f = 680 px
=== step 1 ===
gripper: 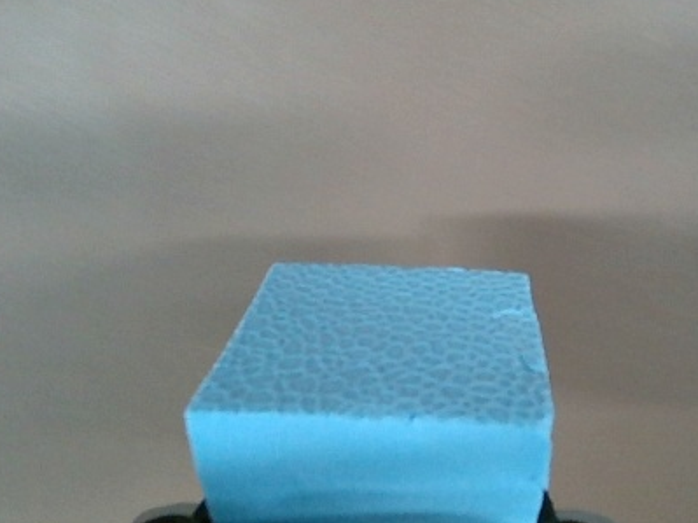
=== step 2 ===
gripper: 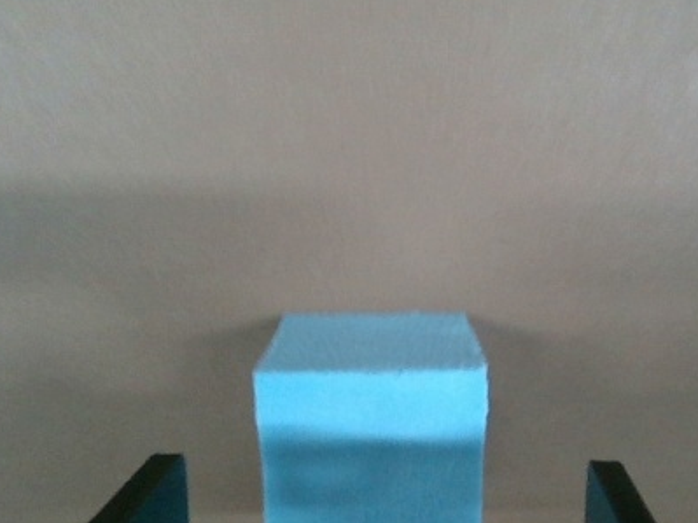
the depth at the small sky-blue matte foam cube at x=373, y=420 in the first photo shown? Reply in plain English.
Roughly 10.9 centimetres from the viewpoint.
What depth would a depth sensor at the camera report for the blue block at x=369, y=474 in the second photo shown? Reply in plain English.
That's 16.5 centimetres.
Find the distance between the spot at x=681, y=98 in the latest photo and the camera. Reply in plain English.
It's about 19.6 centimetres away.
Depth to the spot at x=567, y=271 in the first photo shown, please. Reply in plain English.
Approximately 22.2 centimetres.
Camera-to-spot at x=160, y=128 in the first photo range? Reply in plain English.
Looks like 23.5 centimetres.
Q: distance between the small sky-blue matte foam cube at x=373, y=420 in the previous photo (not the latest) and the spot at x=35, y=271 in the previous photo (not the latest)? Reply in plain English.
19.1 centimetres
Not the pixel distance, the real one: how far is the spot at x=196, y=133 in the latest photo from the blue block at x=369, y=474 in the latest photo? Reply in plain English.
The distance is about 11.2 centimetres.
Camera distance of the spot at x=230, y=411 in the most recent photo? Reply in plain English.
I'd estimate 22.3 centimetres.
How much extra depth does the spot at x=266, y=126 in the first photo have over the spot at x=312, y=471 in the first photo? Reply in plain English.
11.3 centimetres.
